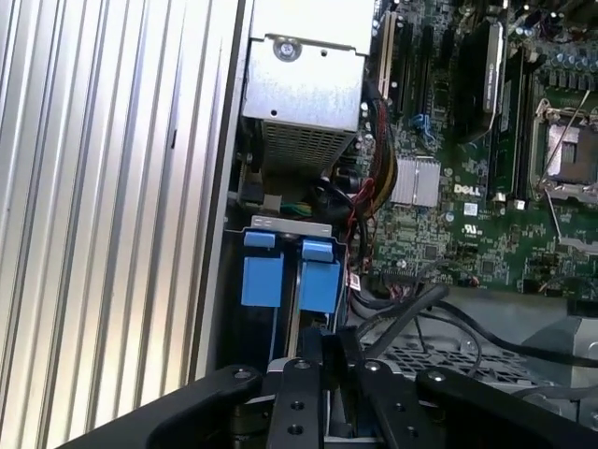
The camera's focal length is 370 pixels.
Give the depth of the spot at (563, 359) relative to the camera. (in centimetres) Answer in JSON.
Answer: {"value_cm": 27}
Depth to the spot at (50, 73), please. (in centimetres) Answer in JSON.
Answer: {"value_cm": 34}
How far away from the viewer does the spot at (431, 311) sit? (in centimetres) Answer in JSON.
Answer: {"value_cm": 36}
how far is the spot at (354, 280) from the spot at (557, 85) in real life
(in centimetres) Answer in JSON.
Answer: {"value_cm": 29}
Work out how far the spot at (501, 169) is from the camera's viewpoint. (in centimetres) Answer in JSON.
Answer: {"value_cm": 34}
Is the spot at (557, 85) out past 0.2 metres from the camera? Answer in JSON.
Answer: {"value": true}
